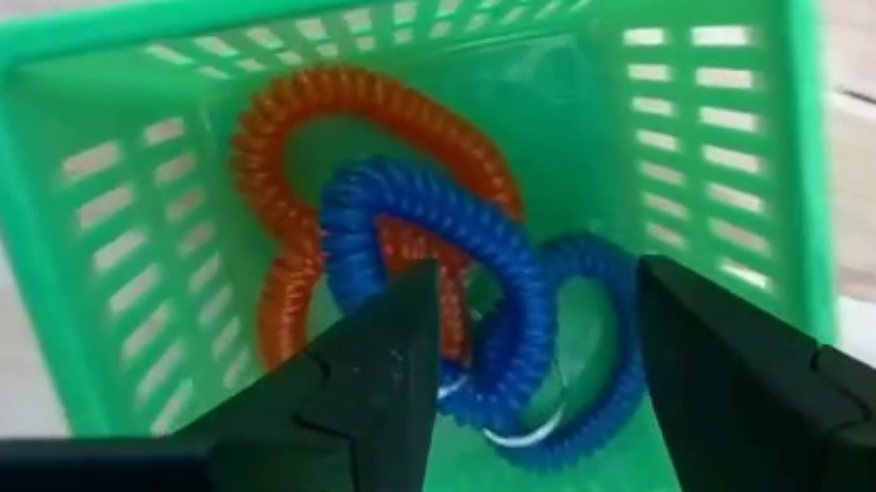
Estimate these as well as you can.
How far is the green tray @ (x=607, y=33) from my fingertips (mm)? 63
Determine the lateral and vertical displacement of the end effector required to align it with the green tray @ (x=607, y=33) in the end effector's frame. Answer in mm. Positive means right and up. (14, 33)
